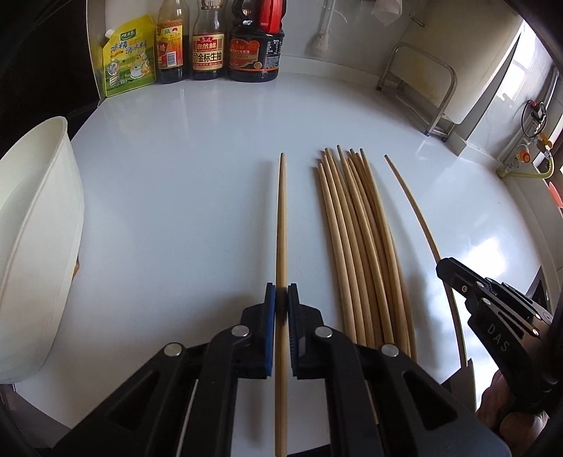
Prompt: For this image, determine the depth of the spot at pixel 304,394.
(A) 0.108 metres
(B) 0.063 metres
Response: A

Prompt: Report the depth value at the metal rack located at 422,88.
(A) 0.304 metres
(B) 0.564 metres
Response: A

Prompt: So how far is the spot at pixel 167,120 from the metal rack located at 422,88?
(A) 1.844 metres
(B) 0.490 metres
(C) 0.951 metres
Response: B

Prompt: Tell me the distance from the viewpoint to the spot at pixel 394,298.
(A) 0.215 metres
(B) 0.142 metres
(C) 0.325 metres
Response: B

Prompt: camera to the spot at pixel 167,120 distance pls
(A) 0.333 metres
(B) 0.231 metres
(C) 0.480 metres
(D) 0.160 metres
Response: B

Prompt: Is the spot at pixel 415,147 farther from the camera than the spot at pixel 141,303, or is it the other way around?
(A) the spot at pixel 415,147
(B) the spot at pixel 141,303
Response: A

